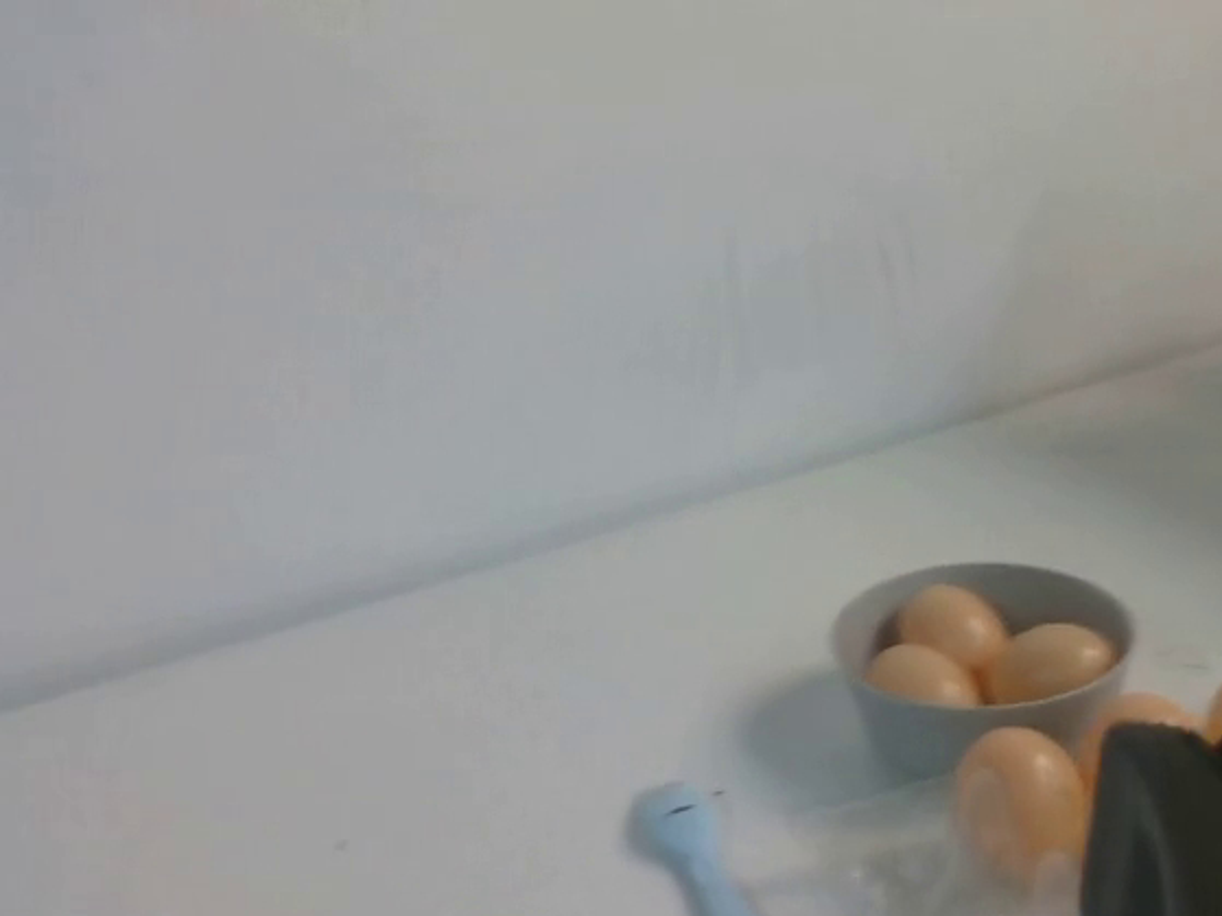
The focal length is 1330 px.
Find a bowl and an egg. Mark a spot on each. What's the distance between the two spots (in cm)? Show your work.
Bowl: pixel (921, 737), depth ≈ 52.5 cm
Egg: pixel (1056, 656), depth ≈ 52.8 cm
Gap across the image ≈ 6.3 cm
Depth gap = 52.8 − 52.5 = 0.3 cm
Straight-line distance = √(gap across the image² + depth gap²) = √(6.3² + 0.3²) = 6.3 cm
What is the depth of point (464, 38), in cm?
69.0
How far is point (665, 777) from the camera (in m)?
0.573
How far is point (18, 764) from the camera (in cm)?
68.3
